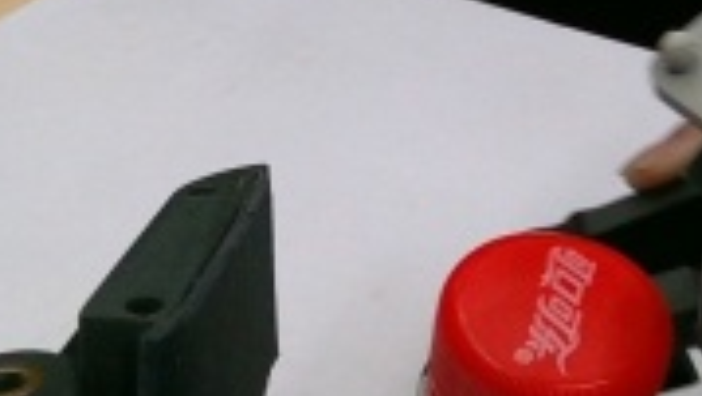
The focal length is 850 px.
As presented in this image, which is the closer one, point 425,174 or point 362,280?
point 362,280

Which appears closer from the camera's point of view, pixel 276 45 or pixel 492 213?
pixel 492 213

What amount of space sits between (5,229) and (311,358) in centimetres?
16.5

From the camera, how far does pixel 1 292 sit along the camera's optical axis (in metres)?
0.388

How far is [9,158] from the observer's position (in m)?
0.452

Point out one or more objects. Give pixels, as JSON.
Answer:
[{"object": "red cap", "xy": [551, 339]}]

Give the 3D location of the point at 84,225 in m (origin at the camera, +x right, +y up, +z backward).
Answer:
(-0.124, -0.013, -0.416)

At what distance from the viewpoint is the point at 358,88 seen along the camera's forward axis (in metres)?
0.492

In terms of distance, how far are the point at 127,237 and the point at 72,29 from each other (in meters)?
0.188

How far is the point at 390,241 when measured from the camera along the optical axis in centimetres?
40.4

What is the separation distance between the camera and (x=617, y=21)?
0.926 m

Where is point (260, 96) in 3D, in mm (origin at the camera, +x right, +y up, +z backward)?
(-49, 57, -487)

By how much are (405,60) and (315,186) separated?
0.394ft

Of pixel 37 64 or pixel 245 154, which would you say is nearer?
pixel 245 154

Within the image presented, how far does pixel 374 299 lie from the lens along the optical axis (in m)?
0.378

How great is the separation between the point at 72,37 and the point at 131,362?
1.608 feet

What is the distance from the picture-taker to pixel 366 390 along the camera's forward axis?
1.129 feet

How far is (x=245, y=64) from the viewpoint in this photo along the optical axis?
0.510 metres
